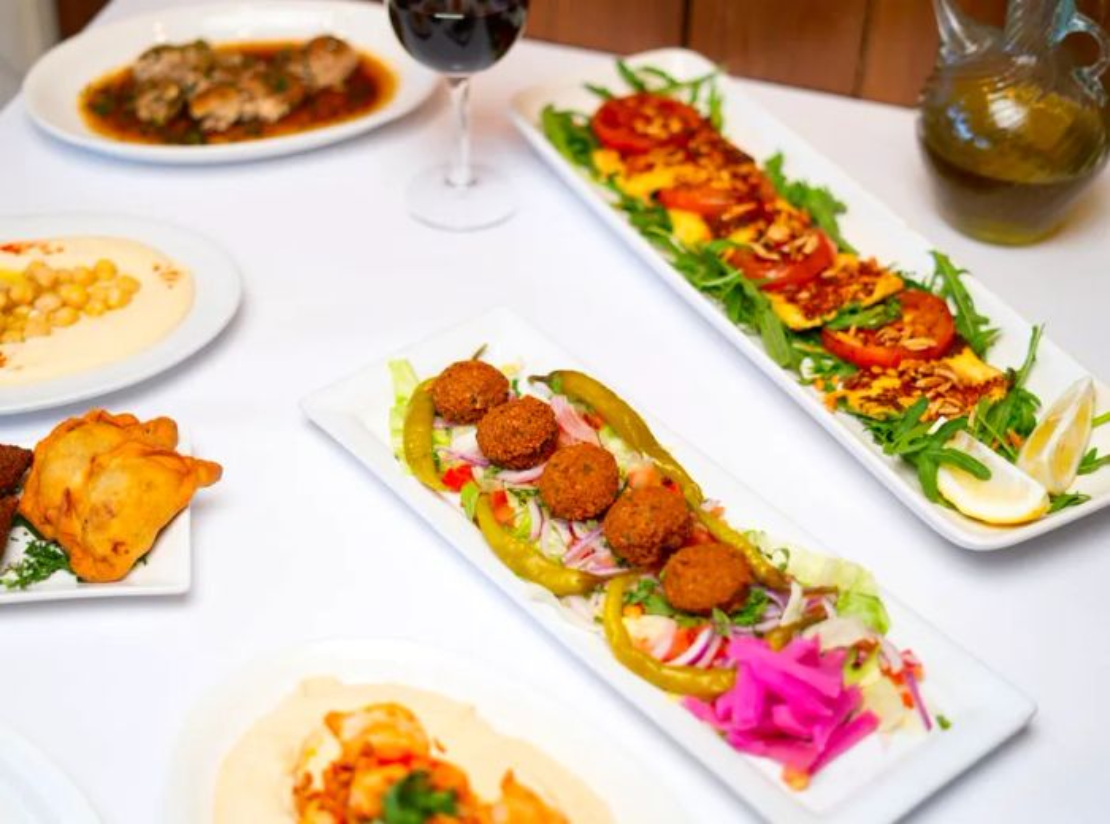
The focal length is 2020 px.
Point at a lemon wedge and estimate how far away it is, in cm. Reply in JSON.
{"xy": [1061, 438], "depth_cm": 99.7}
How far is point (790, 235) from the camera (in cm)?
118.2
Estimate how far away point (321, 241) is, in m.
1.233
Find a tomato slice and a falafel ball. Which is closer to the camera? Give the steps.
Tomato slice: at (898, 335), depth: about 110.3 cm
Falafel ball: at (706, 579), depth: about 91.4 cm
Depths: 91.4 < 110.3
Closer to the camera: falafel ball
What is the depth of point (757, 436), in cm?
107.9
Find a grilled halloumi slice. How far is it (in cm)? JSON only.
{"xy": [923, 382], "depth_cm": 106.8}
